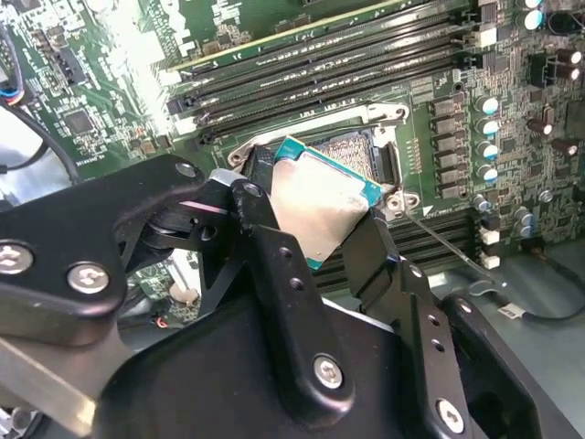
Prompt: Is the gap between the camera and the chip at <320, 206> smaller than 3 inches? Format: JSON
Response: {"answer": false}

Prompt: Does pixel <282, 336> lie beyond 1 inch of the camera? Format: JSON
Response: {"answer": true}

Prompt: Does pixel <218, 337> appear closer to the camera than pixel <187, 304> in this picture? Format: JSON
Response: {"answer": true}

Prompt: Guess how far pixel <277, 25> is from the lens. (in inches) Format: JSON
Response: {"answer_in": 6.9}

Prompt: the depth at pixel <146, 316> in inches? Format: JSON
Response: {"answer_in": 11.3}

